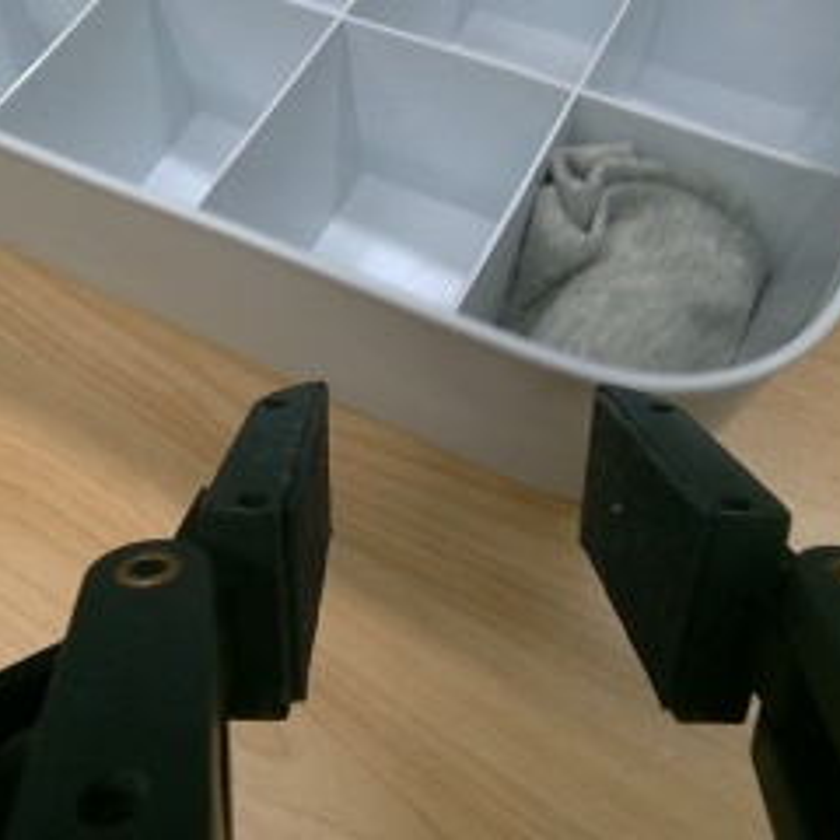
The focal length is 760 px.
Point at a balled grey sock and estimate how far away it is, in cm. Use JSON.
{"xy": [638, 264], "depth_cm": 17.4}
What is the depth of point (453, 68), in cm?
18.0
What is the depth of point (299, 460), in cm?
8.5
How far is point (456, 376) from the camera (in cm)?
14.1
